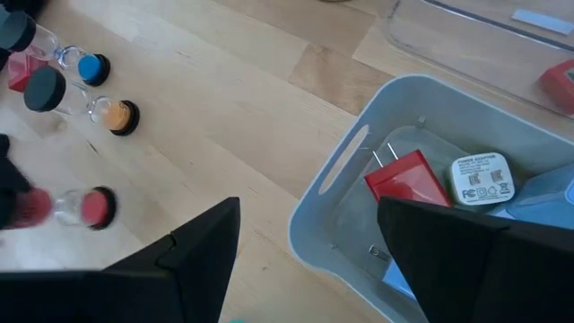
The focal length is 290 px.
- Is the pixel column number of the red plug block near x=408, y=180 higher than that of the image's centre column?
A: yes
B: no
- A: yes
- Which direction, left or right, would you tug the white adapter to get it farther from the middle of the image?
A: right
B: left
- A: right
